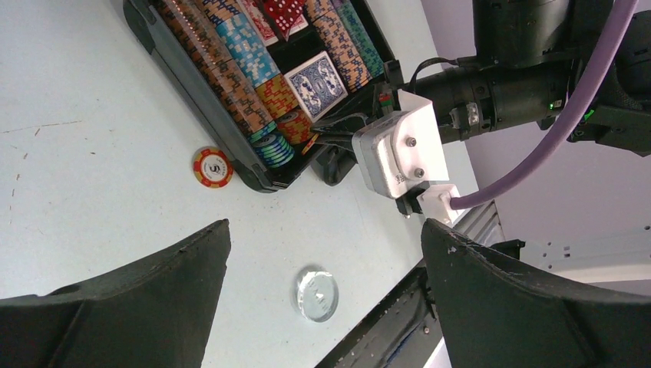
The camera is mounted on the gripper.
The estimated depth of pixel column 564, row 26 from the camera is 195 mm.
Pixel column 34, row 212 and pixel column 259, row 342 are 218 mm apart.
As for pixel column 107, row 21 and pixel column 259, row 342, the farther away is pixel column 259, row 342.
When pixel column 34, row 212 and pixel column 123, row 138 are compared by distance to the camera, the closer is pixel column 34, row 212.
